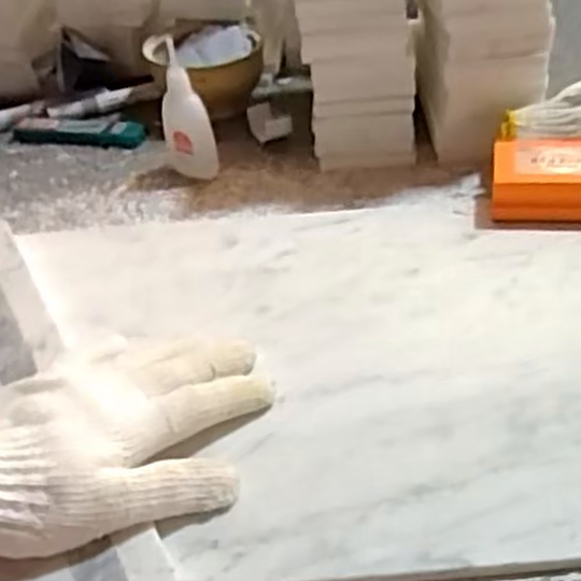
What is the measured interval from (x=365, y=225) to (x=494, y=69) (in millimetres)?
146

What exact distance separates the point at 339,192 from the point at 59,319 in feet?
0.73

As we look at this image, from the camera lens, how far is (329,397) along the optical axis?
430 millimetres

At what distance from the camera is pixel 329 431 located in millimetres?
409

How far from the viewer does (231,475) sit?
0.38m

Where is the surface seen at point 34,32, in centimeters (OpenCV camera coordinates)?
(-21.8, -21.8, 76.9)

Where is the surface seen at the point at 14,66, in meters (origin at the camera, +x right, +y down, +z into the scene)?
(-0.241, -0.194, 0.783)

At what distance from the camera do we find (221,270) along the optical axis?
53.3 cm

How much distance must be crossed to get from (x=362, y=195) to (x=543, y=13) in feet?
0.57

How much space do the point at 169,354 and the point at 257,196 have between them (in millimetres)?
205

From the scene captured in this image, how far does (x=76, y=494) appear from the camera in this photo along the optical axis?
347 millimetres

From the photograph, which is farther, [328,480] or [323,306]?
[323,306]

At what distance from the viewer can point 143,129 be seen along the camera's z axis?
707 mm

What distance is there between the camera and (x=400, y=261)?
51.9cm

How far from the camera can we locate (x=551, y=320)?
45.7 centimetres

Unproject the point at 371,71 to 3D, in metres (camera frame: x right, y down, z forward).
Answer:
(0.060, -0.154, 0.598)

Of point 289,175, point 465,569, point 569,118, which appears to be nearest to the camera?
point 465,569

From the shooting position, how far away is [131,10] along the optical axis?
74.2cm

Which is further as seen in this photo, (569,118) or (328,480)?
(569,118)

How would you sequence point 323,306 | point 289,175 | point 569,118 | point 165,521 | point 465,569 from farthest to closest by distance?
point 289,175 → point 569,118 → point 323,306 → point 165,521 → point 465,569

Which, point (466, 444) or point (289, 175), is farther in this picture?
point (289, 175)

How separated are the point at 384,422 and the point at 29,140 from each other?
455 millimetres

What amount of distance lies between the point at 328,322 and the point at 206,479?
0.14 m
